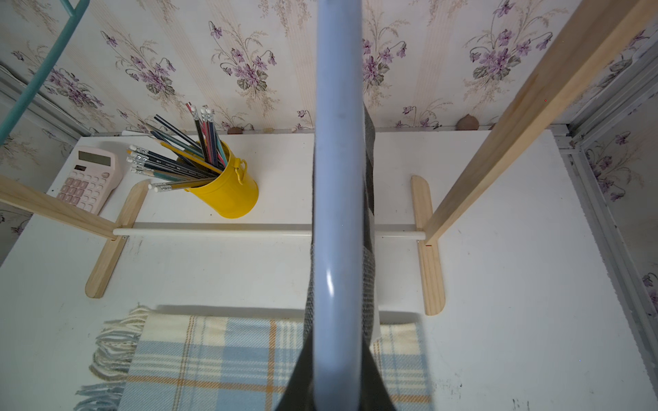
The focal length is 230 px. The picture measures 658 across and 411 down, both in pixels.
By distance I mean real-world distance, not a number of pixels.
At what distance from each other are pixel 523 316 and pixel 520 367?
6.3 cm

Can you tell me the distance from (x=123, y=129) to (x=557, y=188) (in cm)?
99.2

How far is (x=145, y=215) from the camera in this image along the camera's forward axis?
0.48 meters

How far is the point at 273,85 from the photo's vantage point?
1.547 feet

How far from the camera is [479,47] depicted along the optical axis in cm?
38.2

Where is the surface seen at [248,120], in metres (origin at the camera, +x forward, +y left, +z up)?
(0.550, 0.198, 0.188)

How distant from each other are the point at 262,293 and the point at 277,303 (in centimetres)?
3.3

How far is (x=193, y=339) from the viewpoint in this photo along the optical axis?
35.5 centimetres

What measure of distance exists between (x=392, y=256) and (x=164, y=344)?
384 millimetres

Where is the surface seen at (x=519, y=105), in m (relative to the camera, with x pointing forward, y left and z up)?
(0.148, -0.121, 0.060)

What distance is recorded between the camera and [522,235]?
382 millimetres

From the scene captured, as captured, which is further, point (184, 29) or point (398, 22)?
point (184, 29)

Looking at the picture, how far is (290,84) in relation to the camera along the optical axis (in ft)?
1.53

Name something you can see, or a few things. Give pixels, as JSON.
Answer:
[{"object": "pale blue hanger", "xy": [338, 177]}]

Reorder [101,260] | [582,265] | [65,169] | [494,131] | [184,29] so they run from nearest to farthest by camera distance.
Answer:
1. [494,131]
2. [582,265]
3. [184,29]
4. [101,260]
5. [65,169]

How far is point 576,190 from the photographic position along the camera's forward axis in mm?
420

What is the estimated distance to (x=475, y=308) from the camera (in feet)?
1.14

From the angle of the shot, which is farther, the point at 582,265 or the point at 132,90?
the point at 132,90
